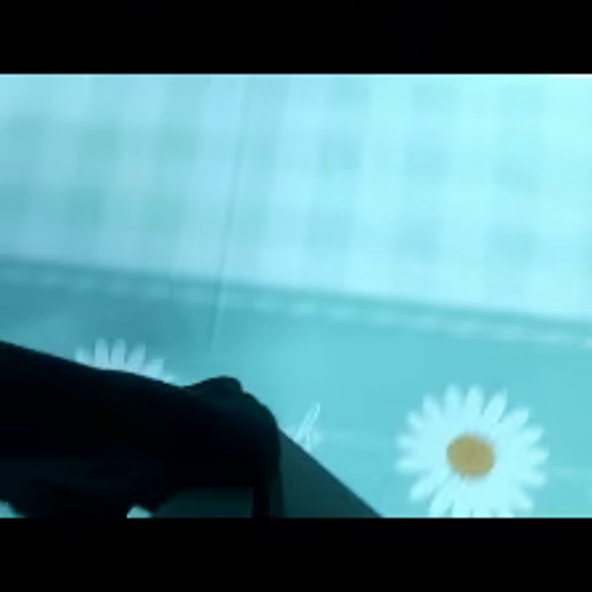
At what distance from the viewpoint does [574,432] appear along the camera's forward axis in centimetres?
51.2

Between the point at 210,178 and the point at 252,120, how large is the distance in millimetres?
71

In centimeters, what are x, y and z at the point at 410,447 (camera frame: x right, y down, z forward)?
(13.3, 10.3, 52.4)

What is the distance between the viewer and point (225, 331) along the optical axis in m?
0.56

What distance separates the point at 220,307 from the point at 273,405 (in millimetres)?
103

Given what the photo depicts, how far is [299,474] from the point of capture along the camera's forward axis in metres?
0.16

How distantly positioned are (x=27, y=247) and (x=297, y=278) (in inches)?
10.53

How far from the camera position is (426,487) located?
20.42 inches

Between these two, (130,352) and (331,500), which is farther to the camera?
(130,352)

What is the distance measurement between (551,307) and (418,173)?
0.552 feet

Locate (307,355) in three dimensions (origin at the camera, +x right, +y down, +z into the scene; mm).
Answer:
(46, 24, 547)

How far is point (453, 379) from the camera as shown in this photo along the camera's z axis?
52.9 centimetres

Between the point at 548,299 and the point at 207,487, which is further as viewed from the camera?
the point at 548,299

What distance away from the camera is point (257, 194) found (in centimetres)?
57.8

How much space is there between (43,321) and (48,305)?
0.02 metres

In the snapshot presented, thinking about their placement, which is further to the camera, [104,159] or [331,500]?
[104,159]

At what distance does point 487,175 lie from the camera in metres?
0.55

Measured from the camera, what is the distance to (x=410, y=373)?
1.751 feet

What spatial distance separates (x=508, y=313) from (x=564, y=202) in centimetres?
11.2

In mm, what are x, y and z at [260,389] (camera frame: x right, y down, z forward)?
(3, 55, 548)

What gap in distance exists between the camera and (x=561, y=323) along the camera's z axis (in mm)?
526
